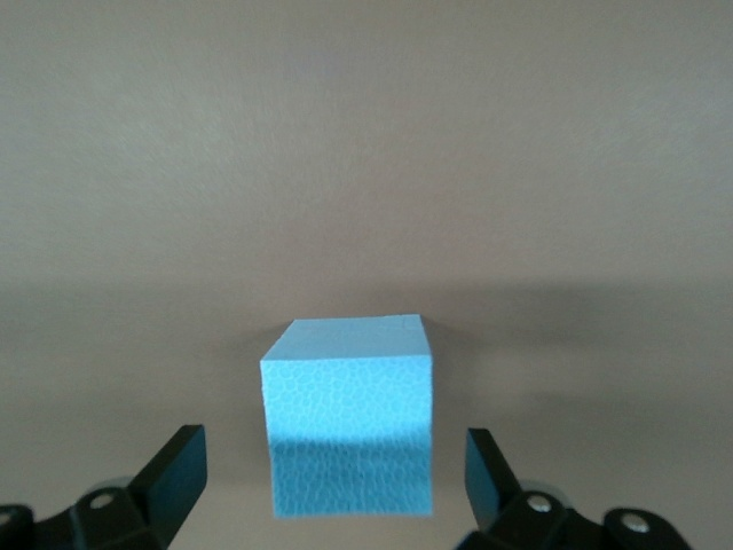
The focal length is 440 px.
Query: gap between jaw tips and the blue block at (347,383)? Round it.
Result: 1 in
